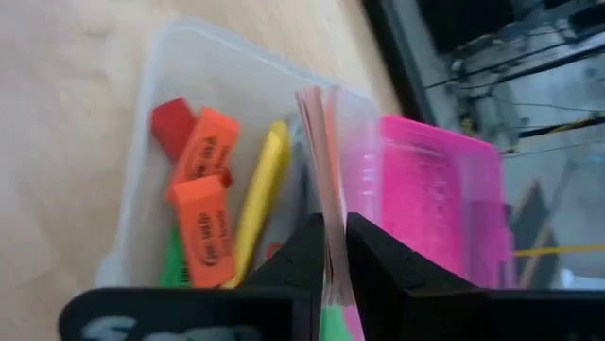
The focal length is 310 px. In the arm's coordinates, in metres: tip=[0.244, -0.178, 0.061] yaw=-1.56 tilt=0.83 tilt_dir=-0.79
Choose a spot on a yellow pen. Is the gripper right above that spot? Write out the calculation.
Yellow pen: at (260, 208)
Going straight down, the gripper lands at: (253, 224)
Gap right in the picture ≈ 0.004 m
Gap up in the picture ≈ 0.008 m
Picture right, in the arm's axes = (cos(yaw), sin(yaw)) = (cos(-1.56), sin(-1.56)) = (0.011, -1.000)
Picture up, in the arm's axes = (-sin(yaw), cos(yaw)) = (1.000, 0.011)
Move = gap right * picture right + gap up * picture up = 0.004 * (0.011, -1.000) + 0.008 * (1.000, 0.011) = (0.008, -0.004) m
New position = tip + move = (0.244, -0.178) + (0.008, -0.004) = (0.252, -0.182) m
Length of the move = sqrt(0.008^2 + (-0.004)^2) = 0.009 m
Lined up (within 0.02 m)? 0.009 < 0.02, so yes
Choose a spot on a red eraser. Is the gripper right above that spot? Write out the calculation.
Red eraser: at (174, 123)
Going straight down, the gripper lands at: (253, 224)
Gap right in the picture ≈ -0.042 m
Gap up in the picture ≈ 0.044 m
Picture right, in the arm's axes = (cos(yaw), sin(yaw)) = (cos(-1.56), sin(-1.56)) = (0.011, -1.000)
Picture up, in the arm's axes = (-sin(yaw), cos(yaw)) = (1.000, 0.011)
Move = gap right * picture right + gap up * picture up = -0.042 * (0.011, -1.000) + 0.044 * (1.000, 0.011) = (0.044, 0.042) m
New position = tip + move = (0.244, -0.178) + (0.044, 0.042) = (0.288, -0.136) m
Length of the move = sqrt(0.044^2 + 0.042^2) = 0.061 m
Lined up (within 0.02 m)? 0.061 >= 0.02, so no
